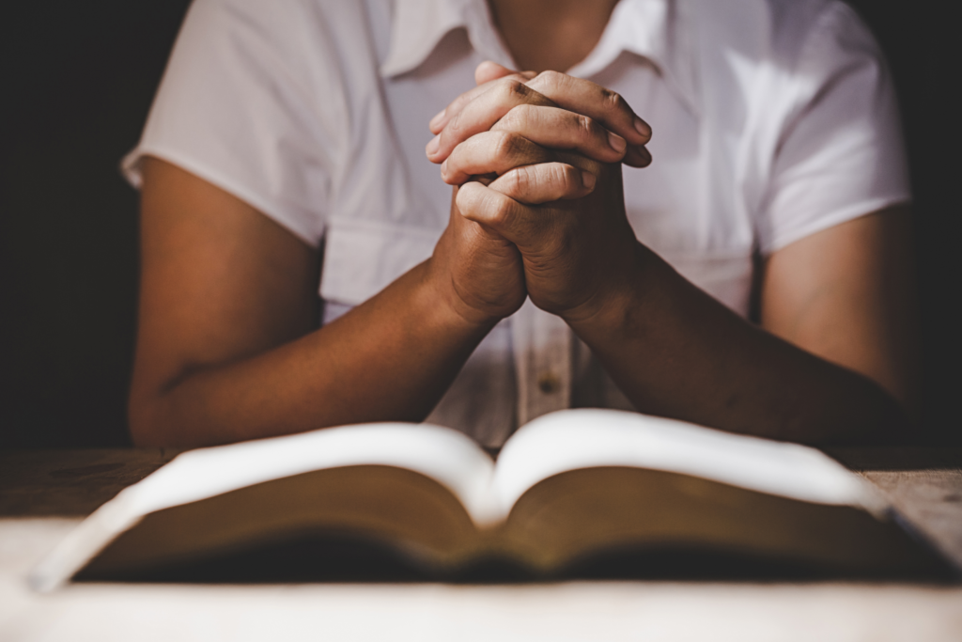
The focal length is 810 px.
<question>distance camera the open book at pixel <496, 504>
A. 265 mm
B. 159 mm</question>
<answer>A</answer>
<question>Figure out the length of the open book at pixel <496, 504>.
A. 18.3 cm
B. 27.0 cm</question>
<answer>B</answer>
